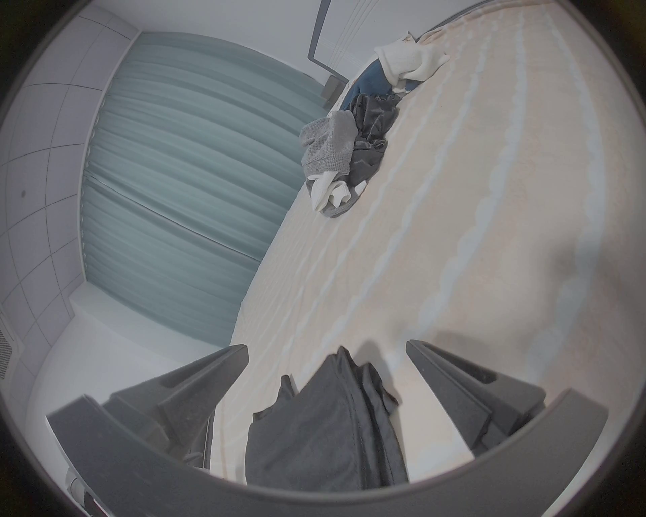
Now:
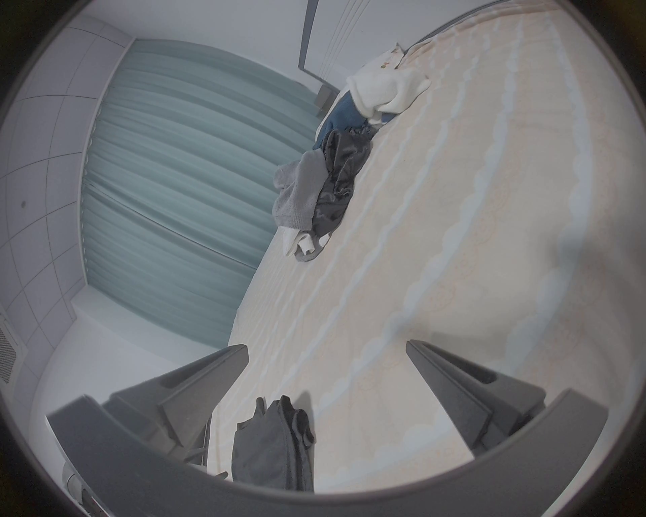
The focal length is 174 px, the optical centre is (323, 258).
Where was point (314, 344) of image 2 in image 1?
[372, 280]
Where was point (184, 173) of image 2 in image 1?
[189, 163]
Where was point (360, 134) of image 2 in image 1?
[385, 100]
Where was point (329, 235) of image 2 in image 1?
[366, 182]
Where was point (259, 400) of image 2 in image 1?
[285, 379]
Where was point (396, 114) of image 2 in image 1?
[420, 82]
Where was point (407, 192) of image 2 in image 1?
[454, 121]
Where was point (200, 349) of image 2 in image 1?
[200, 347]
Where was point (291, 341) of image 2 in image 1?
[330, 295]
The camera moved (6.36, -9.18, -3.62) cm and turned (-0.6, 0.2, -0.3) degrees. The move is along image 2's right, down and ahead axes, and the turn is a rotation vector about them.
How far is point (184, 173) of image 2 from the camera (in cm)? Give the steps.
Match in image 1: (189, 163)
Lens distortion: too large to triangulate
Depth ≈ 118.0 cm
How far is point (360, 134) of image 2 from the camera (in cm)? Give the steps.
Match in image 1: (385, 100)
Lens distortion: too large to triangulate
Depth ≈ 33.7 cm
